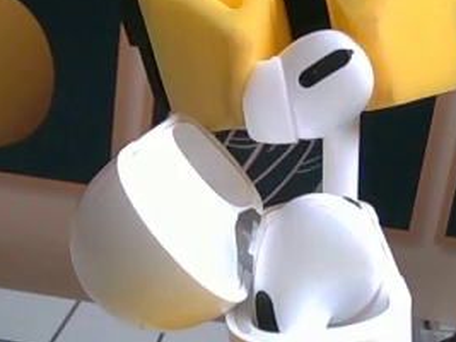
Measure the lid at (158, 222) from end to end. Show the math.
Actual size ≈ 2.0 cm
Edge pixels: (104, 168), (237, 301)
Size in pixels = √((237 - 104)² + (301 - 168)²) = 188 px
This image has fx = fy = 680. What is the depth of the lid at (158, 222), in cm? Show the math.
Distance from the camera = focal length × actual size / size in pixels = 680 × 2.0 / 188 = 7.2 cm
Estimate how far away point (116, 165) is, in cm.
7.2
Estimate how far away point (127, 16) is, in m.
0.183
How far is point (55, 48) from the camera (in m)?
0.730
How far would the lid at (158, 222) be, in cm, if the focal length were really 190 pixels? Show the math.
Distance from the camera = focal length × actual size / size in pixels = 190 × 2.0 / 188 = 2.0 cm
